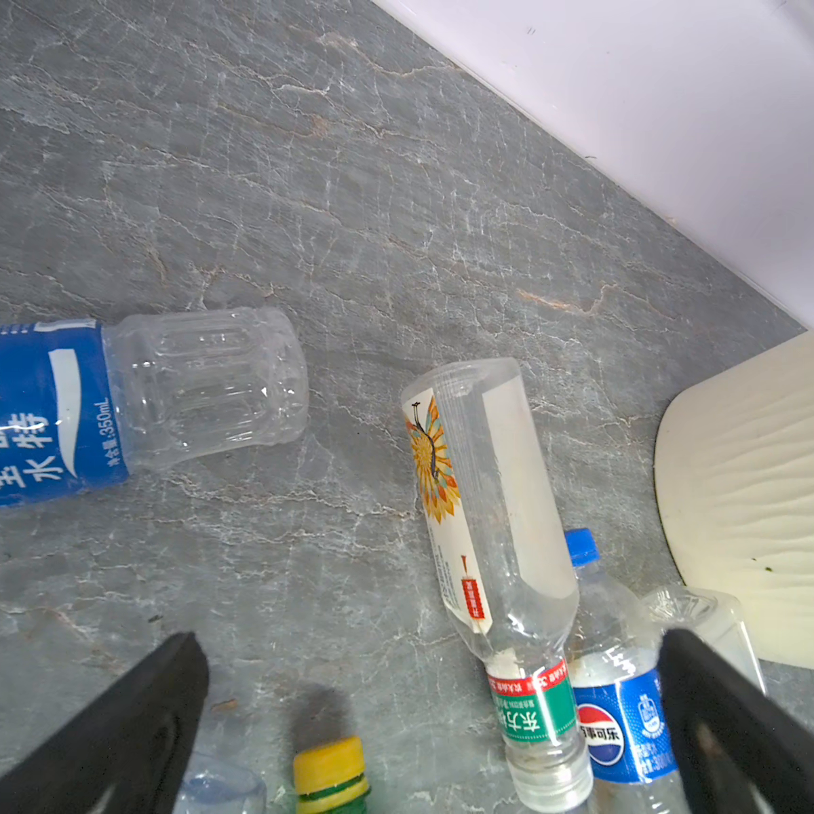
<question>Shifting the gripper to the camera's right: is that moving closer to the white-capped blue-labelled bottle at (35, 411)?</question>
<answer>no</answer>
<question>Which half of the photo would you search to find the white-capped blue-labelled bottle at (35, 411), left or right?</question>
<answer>left</answer>
